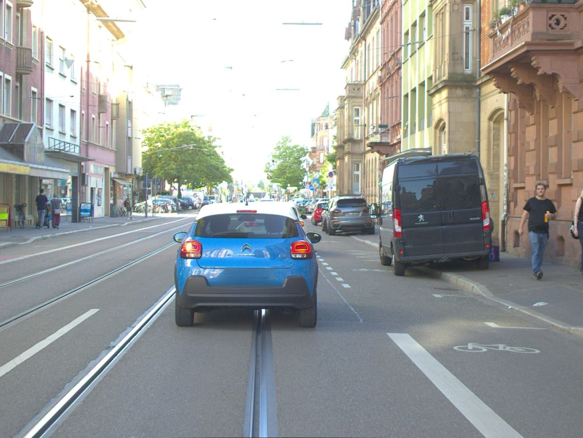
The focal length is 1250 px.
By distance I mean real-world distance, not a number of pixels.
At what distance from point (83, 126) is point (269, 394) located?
214 feet

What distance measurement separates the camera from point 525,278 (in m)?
23.6

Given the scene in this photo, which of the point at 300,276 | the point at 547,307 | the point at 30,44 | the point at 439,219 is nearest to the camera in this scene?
the point at 300,276

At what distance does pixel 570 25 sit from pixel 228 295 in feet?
48.0

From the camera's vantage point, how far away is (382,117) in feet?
256

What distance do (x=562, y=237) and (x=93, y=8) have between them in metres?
52.5

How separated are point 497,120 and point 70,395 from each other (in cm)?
2939

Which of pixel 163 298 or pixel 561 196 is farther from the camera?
pixel 561 196

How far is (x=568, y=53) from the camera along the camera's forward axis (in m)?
25.8

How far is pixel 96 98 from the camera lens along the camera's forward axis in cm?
7827

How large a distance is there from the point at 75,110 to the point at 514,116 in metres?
38.0

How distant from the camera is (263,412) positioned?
9.16 m

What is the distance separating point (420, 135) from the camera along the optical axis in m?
56.6

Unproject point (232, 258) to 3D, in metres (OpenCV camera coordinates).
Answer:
(-0.66, 0.45, 14.07)

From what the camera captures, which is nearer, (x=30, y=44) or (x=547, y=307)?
(x=547, y=307)

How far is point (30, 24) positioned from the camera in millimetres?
58388

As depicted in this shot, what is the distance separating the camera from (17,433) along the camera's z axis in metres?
8.25

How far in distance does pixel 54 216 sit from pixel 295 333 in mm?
44140

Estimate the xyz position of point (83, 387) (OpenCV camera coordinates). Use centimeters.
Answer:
(-170, 136, 1019)

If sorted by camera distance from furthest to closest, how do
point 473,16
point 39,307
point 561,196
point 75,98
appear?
point 75,98 → point 473,16 → point 561,196 → point 39,307

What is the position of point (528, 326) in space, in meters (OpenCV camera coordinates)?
(3.04, 1.36, 16.05)

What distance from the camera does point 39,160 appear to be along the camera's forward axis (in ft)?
170
